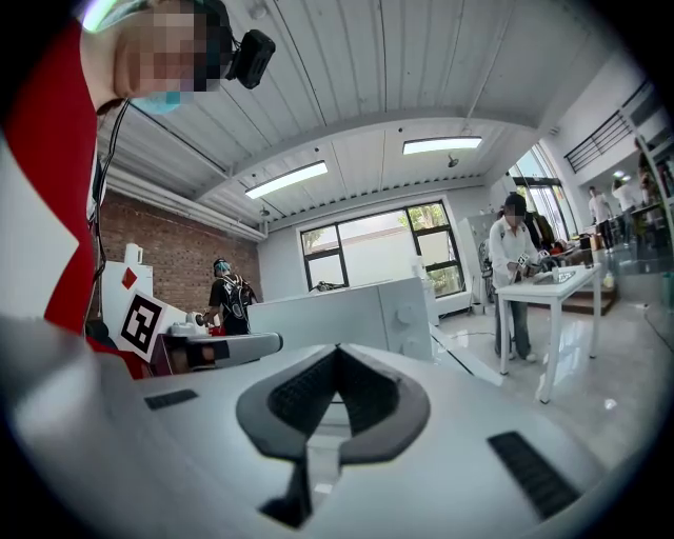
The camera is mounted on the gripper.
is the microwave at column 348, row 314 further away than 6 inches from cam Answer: yes
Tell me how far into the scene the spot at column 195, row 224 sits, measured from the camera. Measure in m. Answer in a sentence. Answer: The distance from the camera to the spot at column 195, row 224 is 2.158 meters.
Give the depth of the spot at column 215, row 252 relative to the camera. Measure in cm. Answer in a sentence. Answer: The camera is separated from the spot at column 215, row 252 by 253.7 centimeters.
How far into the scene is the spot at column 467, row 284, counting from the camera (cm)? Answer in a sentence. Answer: Looking through the camera, the spot at column 467, row 284 is about 286.9 centimeters away.
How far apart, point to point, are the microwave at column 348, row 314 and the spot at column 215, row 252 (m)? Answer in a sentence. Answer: The real-world distance between the microwave at column 348, row 314 and the spot at column 215, row 252 is approximately 3.207 meters.
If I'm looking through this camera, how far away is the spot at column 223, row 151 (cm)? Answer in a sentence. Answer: The camera sees the spot at column 223, row 151 at a depth of 147.7 centimeters.
